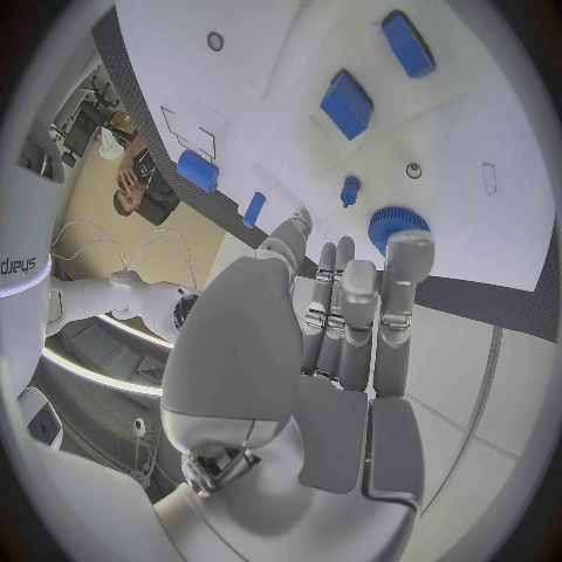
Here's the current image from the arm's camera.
(1) Which lies at the greater depth: the point at (395, 206) or the point at (254, 217)?
Solution: From the camera's viewpoint, the farther of the point at (395, 206) and the point at (254, 217) is the point at (254, 217).
(2) Where in the image do you see the blue toothed wheel, and how far from the camera (in inches)?
Solution: (396, 223), 4 in
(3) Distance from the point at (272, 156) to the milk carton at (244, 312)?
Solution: I can't spot any milk carton.
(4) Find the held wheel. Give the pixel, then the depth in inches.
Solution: I can't find the held wheel in this picture.
